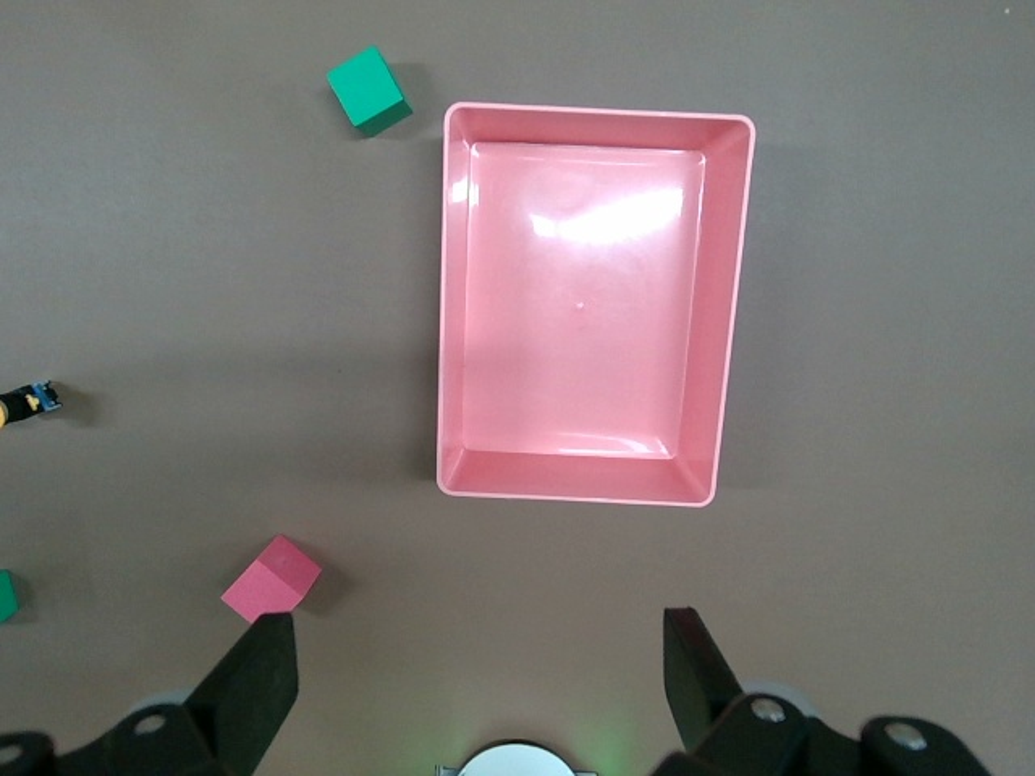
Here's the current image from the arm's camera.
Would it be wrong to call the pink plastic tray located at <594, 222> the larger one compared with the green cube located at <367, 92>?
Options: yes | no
no
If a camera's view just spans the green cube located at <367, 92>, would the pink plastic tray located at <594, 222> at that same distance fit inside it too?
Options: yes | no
no
